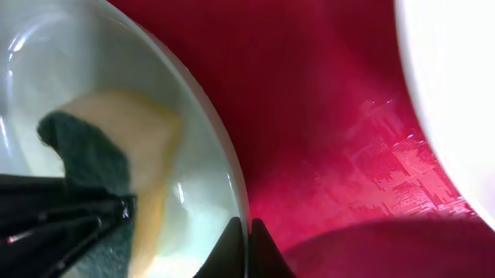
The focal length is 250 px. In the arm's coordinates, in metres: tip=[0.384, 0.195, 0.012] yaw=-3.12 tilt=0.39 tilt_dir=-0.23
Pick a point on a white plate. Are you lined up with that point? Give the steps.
White plate: pixel (76, 49)
Spot straight below the gripper: (260, 205)
Gap right in the image: about -0.095 m
Gap up in the image: about 0.065 m
Image right, in the arm's axes = (cos(yaw), sin(yaw)) = (cos(-3.12), sin(-3.12)) = (-1.000, -0.022)
Image up, in the arm's axes = (-sin(yaw), cos(yaw)) = (0.022, -1.000)
Move = gap right * image right + gap up * image up = -0.095 * (-1.000, -0.022) + 0.065 * (0.022, -1.000) = (0.096, -0.063) m
Target = tip + move = (0.384, 0.195) + (0.096, -0.063) = (0.480, 0.132) m
Distance to move = sqrt(0.096^2 + (-0.063)^2) = 0.115 m
Lined up (within 0.02 m)? 0.115 >= 0.02, so no
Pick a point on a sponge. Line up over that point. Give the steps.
Sponge: pixel (110, 132)
Spot straight below the gripper: (260, 205)
Gap right in the image: about -0.045 m
Gap up in the image: about 0.037 m
Image right, in the arm's axes = (cos(yaw), sin(yaw)) = (cos(-3.12), sin(-3.12)) = (-1.000, -0.022)
Image up, in the arm's axes = (-sin(yaw), cos(yaw)) = (0.022, -1.000)
Move = gap right * image right + gap up * image up = -0.045 * (-1.000, -0.022) + 0.037 * (0.022, -1.000) = (0.046, -0.036) m
Target = tip + move = (0.384, 0.195) + (0.046, -0.036) = (0.430, 0.159) m
Distance to move = sqrt(0.046^2 + (-0.036)^2) = 0.058 m
Lined up before moving (within 0.02 m)? 0.058 >= 0.02, so no
